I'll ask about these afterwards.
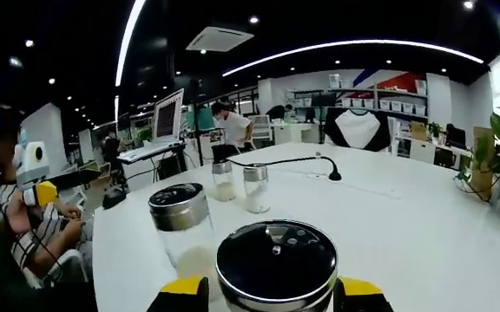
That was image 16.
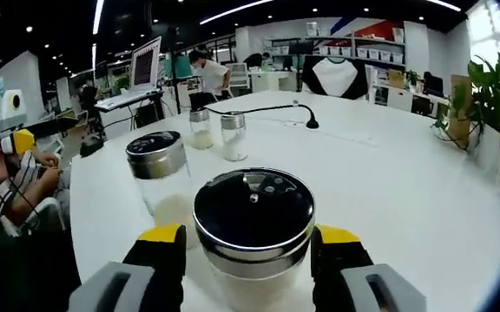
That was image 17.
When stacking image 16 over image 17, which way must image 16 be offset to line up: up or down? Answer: up
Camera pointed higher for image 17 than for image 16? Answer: no
